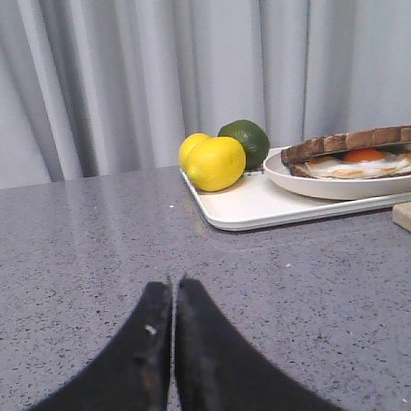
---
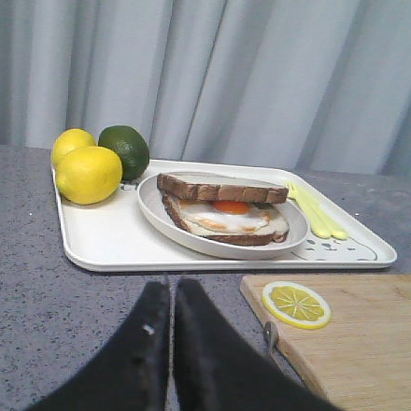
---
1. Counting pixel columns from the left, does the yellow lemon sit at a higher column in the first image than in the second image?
yes
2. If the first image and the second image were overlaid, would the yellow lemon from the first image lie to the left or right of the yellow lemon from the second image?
right
